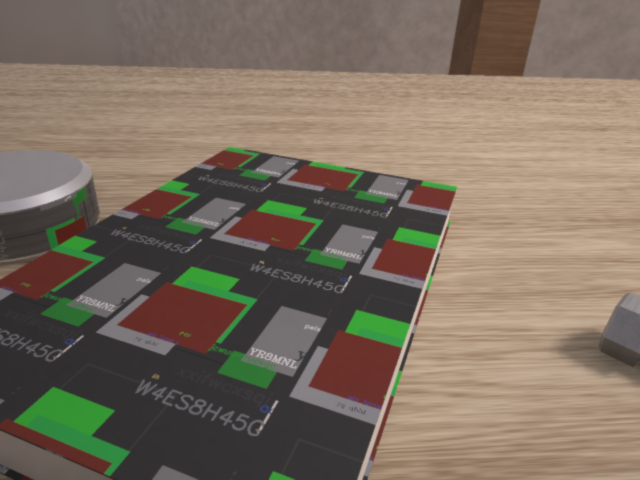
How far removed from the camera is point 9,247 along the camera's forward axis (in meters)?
0.24

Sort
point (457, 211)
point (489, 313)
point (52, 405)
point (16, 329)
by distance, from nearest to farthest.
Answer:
point (52, 405), point (16, 329), point (489, 313), point (457, 211)

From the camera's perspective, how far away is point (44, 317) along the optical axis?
17.9cm

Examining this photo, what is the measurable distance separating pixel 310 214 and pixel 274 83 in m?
0.44

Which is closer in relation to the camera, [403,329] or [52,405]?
[52,405]

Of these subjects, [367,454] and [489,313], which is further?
[489,313]

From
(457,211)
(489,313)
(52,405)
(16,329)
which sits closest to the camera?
(52,405)

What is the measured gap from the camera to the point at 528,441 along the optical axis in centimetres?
17.1

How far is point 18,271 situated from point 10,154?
12.5 centimetres

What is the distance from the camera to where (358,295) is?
0.20 meters

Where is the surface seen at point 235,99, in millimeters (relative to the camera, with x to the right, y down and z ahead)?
(-98, -164, 567)

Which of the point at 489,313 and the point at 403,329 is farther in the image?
the point at 489,313

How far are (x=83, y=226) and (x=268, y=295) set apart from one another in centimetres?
13.8

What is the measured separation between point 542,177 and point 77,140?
392 mm

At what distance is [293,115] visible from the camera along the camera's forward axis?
0.52 metres

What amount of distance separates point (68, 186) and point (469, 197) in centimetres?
25.9

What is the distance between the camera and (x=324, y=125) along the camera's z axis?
0.49 meters

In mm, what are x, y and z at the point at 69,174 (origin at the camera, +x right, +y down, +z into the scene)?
(-139, -36, 270)

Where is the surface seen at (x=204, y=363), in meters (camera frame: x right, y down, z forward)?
(-0.039, 0.041, 0.162)

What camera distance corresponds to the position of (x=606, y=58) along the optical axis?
2.02 metres

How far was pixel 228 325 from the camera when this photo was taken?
0.18 m

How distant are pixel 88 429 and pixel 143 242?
10.6cm

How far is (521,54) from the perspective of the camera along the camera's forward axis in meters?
1.24
